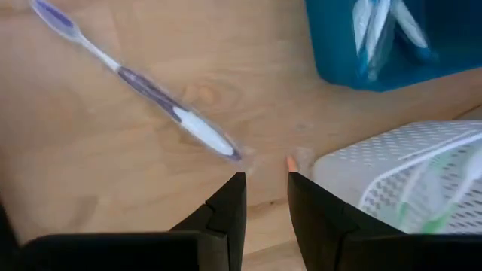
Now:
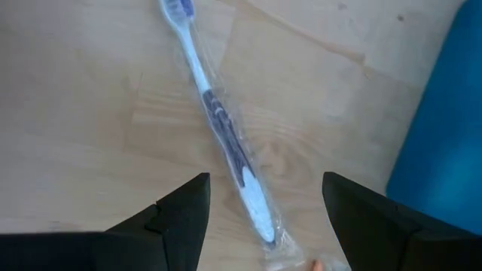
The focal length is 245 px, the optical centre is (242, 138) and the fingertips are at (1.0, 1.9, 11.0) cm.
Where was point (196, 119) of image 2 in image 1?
[125, 91]
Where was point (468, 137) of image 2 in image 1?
out of view
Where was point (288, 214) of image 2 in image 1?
[236, 129]
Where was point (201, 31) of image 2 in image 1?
[91, 32]
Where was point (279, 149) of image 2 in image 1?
[198, 83]
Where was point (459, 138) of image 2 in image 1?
out of view
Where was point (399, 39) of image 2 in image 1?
out of view
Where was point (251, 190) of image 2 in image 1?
[189, 122]
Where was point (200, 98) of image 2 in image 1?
[117, 75]
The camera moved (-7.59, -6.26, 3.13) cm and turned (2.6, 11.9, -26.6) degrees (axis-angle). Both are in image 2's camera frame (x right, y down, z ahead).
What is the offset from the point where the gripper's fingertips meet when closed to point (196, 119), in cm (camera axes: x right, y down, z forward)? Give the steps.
Same point in image 1: (125, 91)
Lens distortion: small
With the camera's turn undone = (125, 91) rotated by (-2.6, -11.9, 26.6) degrees = (95, 33)
Disparity in x = 95 − 196 = -101 px
Pixels from centre = 95 − 242 = -147 px
Depth = (focal length × move right − pixels from centre × move ahead) ÷ disparity = (245 × (-7.59) − (-147) × 3.13) ÷ (-101) = (-1859.55 − (-460.11)) ÷ (-101) = -1399.44 ÷ (-101) = 13.9 cm
Right of the camera = (x − centre x) × depth ÷ focal length = (196 − 242) × 13.9 ÷ 245 = -2.6 cm
Down from the camera = (y − centre y) × depth ÷ focal length = (119 − 138) × 13.9 ÷ 245 = -1.1 cm
From the fingertips = (right, down, depth) − fingertips = (-2.6, -1.1, 13.9) − (1.0, 1.9, 11.0) = (-3.6, -3.0, 2.9) cm
Between the fingers? no
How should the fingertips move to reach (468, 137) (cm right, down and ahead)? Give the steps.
Same point in image 1: out of view, so can't triangulate
Depth ≈ 15.0 cm
Right of the camera ≈ 14.0 cm
Down from the camera ≈ -0.1 cm
From the fingertips = (right, down, depth) − fingertips = (14.0, -0.1, 15.0) − (1.0, 1.9, 11.0) = (13.0, -2.0, 4.0) cm
Between the fingers? no
